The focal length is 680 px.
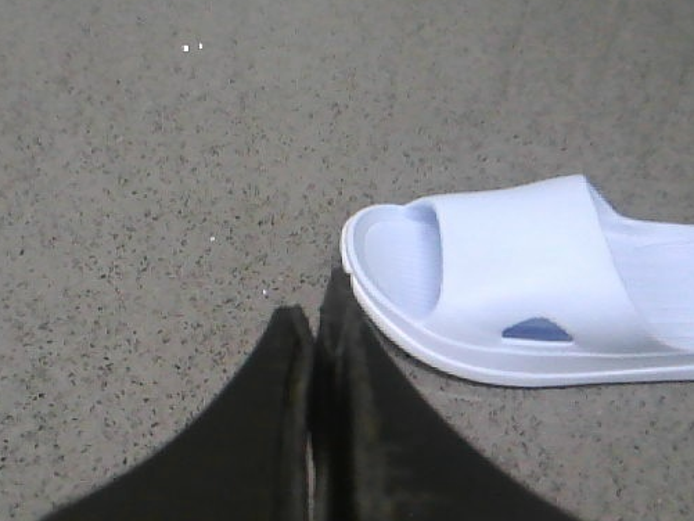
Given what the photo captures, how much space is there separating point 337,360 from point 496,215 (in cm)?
24.4

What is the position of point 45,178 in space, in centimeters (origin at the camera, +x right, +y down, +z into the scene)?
(-18.2, -5.0, 40.3)

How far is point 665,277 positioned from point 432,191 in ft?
0.44

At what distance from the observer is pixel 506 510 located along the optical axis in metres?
0.07

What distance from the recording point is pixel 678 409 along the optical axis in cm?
32.6

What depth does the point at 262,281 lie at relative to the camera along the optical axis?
36.0cm

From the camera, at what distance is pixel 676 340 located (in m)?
0.33

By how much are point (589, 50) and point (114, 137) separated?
1.234 ft

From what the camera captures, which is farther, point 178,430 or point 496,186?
point 496,186

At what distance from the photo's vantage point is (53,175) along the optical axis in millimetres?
405

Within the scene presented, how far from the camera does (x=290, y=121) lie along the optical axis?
458 millimetres

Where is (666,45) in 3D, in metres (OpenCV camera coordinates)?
(0.263, -0.177, 0.559)

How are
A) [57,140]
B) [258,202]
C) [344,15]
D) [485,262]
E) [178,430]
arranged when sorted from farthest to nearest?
[344,15] > [57,140] > [258,202] > [485,262] > [178,430]

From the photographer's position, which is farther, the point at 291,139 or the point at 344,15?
the point at 344,15

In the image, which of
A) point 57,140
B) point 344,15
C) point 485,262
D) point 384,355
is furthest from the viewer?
point 344,15

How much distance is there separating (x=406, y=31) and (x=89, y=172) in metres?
0.29

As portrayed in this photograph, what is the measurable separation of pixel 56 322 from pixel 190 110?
0.612ft

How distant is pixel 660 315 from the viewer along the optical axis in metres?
0.34

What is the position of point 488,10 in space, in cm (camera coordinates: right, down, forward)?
(12.4, -21.9, 58.7)

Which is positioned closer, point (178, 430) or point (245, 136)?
point (178, 430)

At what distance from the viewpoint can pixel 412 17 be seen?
569 millimetres

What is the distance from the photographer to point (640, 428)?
31.8cm
